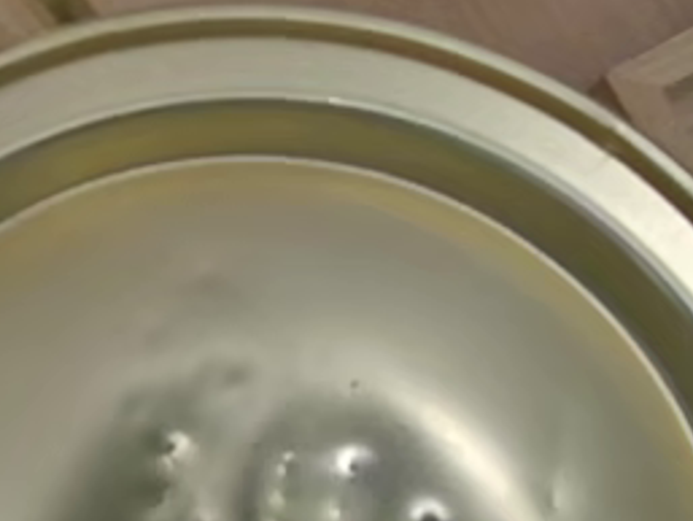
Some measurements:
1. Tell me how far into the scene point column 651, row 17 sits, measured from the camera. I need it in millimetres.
The camera is 238 millimetres from point column 651, row 17.
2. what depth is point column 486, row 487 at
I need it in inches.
About 5.3 inches.
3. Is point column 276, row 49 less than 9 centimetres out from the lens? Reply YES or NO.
NO.
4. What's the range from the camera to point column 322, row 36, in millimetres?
It's 144 millimetres away.
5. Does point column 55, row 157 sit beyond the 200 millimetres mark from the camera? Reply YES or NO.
NO.
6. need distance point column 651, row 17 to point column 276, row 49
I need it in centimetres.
approx 12.4 centimetres
